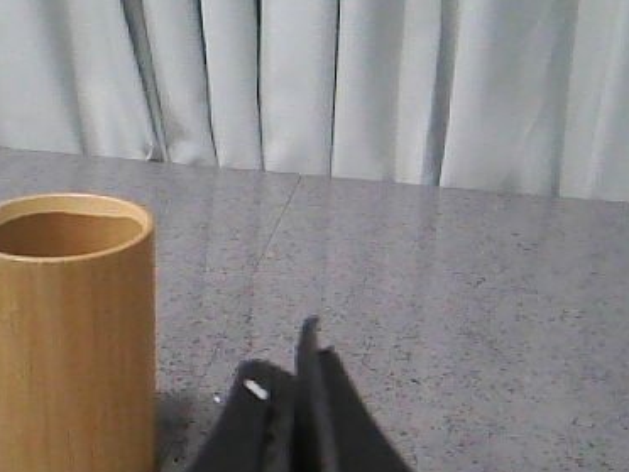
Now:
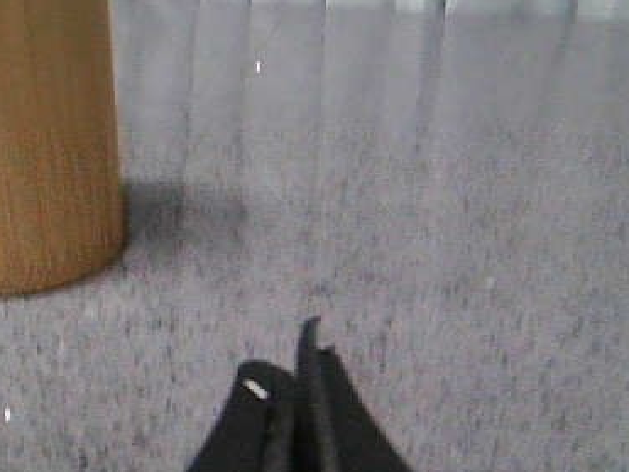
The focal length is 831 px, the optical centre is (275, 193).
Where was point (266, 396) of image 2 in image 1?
on the gripper
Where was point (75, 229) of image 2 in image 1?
[120, 465]
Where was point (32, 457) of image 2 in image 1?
out of view
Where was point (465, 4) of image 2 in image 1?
[458, 179]
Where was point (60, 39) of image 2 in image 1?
[117, 321]
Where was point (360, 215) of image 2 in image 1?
hidden
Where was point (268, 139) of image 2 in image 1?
[280, 340]
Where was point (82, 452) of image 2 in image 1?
out of view
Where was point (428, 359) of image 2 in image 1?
out of view
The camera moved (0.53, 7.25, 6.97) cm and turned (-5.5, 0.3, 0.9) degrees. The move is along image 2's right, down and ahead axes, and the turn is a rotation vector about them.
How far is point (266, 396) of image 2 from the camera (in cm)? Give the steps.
Match in image 1: it moves with the camera, so can't triangulate
Depth by eye ≈ 10.0 cm
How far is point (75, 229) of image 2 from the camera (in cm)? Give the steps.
Match in image 1: (120, 465)
Lens distortion: small
With the camera's turn undone = (120, 465) rotated by (5.5, -0.3, -0.9) degrees = (123, 382)
Parallax in y = 382 - 229 = 153 px
Pixels from centre = 382 - 193 = 189 px
Depth = (focal length × move down - pixels from centre × move ahead) / parallax = (831 × 7.25 - 189 × 6.97) / 153 = (6024.75 - 1317.33) / 153 = 4707.42 / 153 = 30.8 cm
